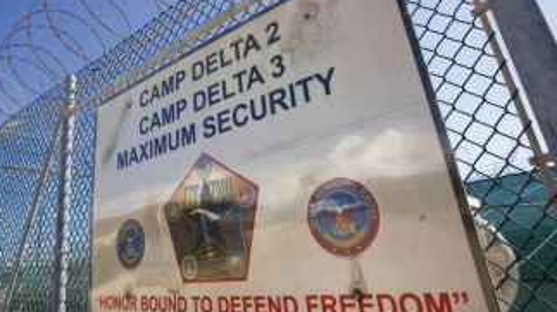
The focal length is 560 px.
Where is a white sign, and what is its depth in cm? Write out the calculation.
Location: (290, 181)
Edges: (97, 178), (459, 185)
Apparent span = sqrt((459 - 97)^2 + (185 - 178)^2) = 362 px
Physical span ≈ 143.4 cm
Depth = focal length * physical span / apparent span = 560 * 143.4 / 362 = 221.8 cm
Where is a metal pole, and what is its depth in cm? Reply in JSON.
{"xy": [62, 245], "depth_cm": 359.9}
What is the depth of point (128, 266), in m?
2.906
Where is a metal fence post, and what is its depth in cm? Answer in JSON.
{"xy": [21, 250], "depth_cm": 403.2}
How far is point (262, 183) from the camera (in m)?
2.302
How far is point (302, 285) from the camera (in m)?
2.104
